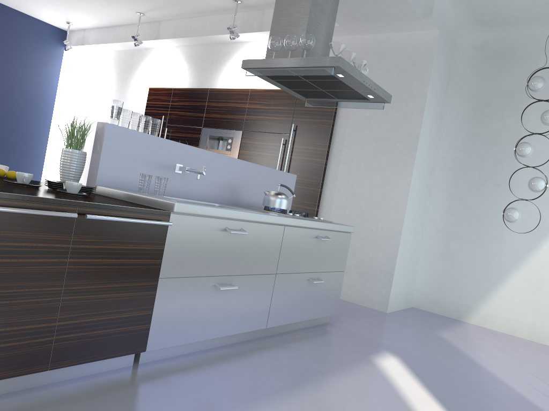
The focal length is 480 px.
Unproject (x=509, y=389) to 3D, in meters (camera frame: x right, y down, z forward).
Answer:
(1.65, 1.29, 3.33)

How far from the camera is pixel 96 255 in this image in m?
2.20

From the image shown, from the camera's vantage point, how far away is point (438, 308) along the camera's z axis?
5819 millimetres

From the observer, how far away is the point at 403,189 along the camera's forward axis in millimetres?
5328

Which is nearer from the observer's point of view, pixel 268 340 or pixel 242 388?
pixel 242 388

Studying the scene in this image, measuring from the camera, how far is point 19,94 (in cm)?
860

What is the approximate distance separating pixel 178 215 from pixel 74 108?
7.77 metres

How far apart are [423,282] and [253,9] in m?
4.23

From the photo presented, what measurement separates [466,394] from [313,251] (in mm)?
1463

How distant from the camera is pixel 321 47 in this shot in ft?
13.5

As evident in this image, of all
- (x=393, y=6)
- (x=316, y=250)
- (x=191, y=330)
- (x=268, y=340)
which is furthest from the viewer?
(x=393, y=6)

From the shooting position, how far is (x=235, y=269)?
3048mm

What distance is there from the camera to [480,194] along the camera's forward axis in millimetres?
5675

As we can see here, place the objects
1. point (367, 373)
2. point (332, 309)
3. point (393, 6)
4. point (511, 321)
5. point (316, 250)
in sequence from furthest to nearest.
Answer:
point (511, 321), point (393, 6), point (332, 309), point (316, 250), point (367, 373)

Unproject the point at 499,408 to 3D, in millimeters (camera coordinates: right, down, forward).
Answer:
(1386, 1250, 2929)

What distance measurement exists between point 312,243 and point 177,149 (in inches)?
50.1

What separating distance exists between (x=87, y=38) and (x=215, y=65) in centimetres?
310

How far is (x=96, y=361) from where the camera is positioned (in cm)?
237

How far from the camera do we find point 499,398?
3107 mm

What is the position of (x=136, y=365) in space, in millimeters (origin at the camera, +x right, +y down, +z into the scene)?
(-744, 865, 2562)

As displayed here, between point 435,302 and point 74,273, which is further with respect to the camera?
point 435,302

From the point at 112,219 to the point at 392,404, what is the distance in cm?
182

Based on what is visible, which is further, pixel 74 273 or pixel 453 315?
pixel 453 315
